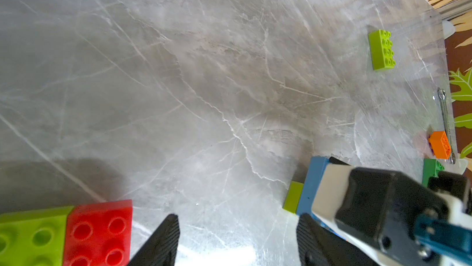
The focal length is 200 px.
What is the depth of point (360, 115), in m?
0.318
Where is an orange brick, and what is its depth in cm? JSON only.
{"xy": [439, 142], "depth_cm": 42.1}
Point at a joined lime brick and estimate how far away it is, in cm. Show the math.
Location: (379, 38)
Endpoints: (378, 30), (385, 69)
Apparent size = sqrt((385 - 378)^2 + (69 - 30)^2) = 40 px
True size ≈ 6.7 cm
Depth = focal length * true size / apparent size = 200 * 6.7 / 40 = 33.5 cm
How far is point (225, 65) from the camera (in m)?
0.206
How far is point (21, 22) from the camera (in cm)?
13.3
